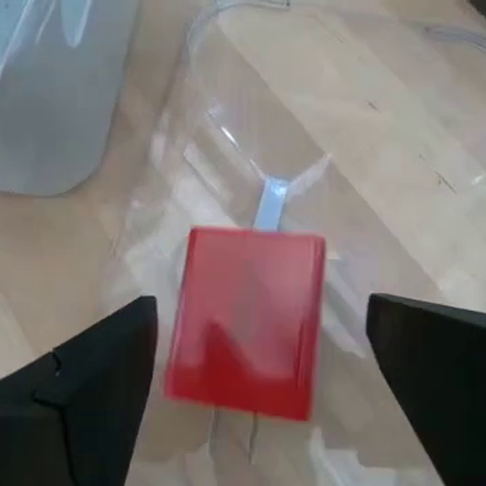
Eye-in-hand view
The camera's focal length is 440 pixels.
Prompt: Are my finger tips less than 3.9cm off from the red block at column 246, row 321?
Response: Yes.

